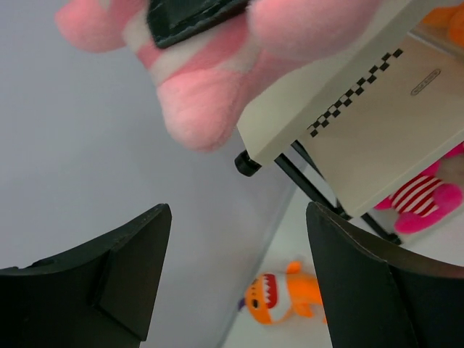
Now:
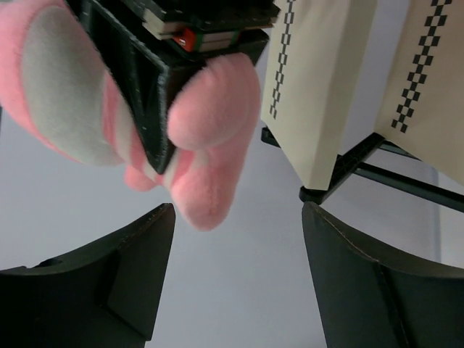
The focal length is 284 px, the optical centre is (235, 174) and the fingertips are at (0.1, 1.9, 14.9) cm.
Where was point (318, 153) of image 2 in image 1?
[283, 131]
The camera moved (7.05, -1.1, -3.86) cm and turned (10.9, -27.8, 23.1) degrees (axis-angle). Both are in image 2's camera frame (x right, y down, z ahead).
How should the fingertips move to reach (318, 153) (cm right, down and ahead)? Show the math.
In image 1: (283, 131)
Lens distortion: small
With the camera's turn undone = (283, 131) rotated by (-10.9, 27.8, -23.1) degrees = (429, 132)
Shift in x = 429 - 318 = 111 px
Pixels from centre = 429 - 235 = 194 px
Depth = (focal length * move right - pixels from centre * move ahead) / shift = (284 * 7.05 - 194 * (-3.86)) / 111 = (2002.2 - (-748.84)) / 111 = 2751.04 / 111 = 24.8 cm
Right of the camera = (x - centre x) * depth / focal length = (318 - 235) * 24.8 / 284 = 7.2 cm
Down from the camera = (y - centre y) * depth / focal length = (153 - 174) * 24.8 / 284 = -1.8 cm
Offset = (right, down, depth) - fingertips = (7.2, -1.8, 24.8) - (0.1, 1.9, 14.9) = (7.1, -3.7, 9.9) cm
Between the fingers? no
